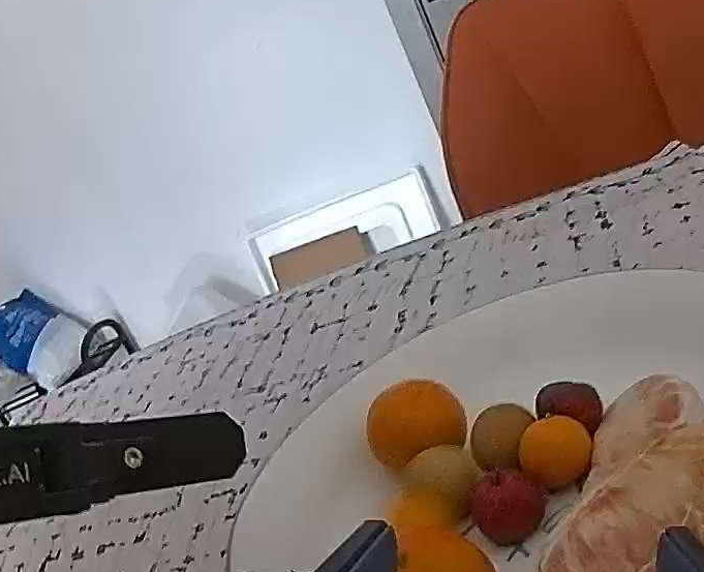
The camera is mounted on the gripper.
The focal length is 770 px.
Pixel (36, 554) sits fifteen inches from the camera.
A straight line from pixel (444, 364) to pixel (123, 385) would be fifteen inches long.
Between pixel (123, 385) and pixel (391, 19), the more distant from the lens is pixel (391, 19).
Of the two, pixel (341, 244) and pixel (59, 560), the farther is pixel (341, 244).
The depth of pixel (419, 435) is eleven inches.
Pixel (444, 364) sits thirteen inches from the camera.
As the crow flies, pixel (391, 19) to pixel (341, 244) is twenty-one inches.
